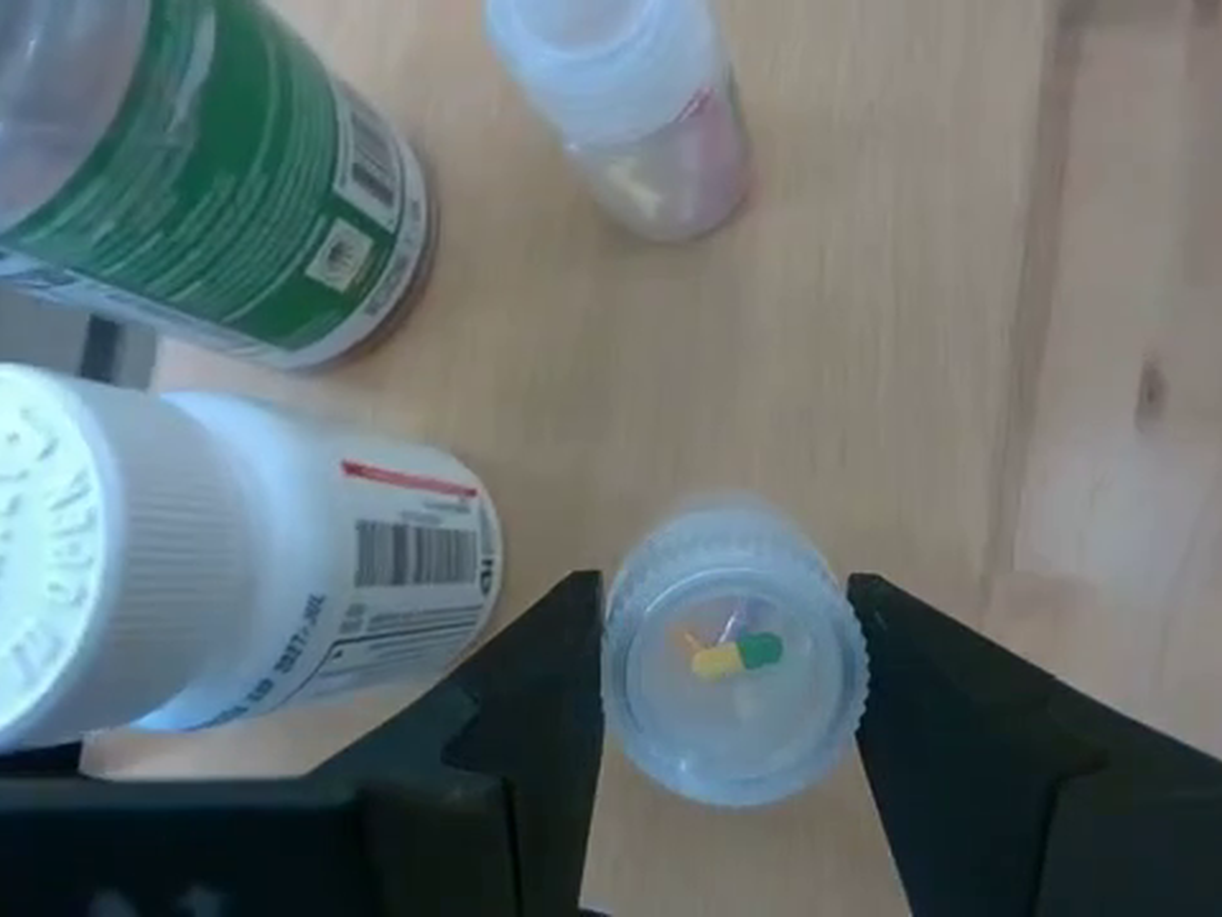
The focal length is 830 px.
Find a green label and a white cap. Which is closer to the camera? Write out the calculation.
Green label: pixel (227, 230), depth ≈ 12.8 cm
White cap: pixel (42, 548), depth ≈ 8.9 cm
Depths: 8.9 < 12.8
Closer to the camera: white cap
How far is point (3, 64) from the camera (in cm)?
9.7
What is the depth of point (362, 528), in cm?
12.6
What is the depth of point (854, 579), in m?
0.104
